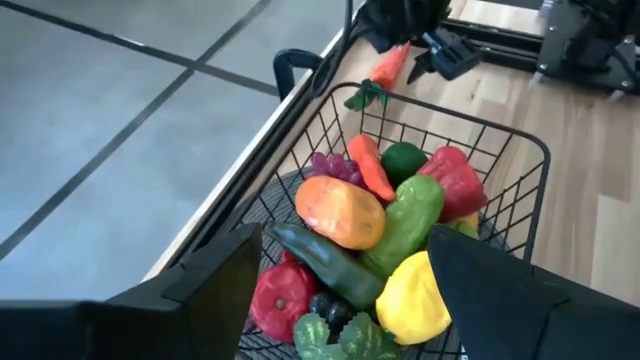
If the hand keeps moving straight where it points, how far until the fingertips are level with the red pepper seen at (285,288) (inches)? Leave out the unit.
5.1
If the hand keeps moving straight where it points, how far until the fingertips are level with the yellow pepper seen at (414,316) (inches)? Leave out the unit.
2.7
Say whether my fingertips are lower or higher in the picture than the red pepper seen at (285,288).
higher
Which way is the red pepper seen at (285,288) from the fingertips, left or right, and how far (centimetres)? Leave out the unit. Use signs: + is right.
-4.2
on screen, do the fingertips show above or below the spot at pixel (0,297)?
above
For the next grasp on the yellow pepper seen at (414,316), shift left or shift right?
right
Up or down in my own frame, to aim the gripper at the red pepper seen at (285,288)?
down
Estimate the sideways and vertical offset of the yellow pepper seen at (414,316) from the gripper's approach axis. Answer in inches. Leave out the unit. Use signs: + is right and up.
(1.9, -3.7)
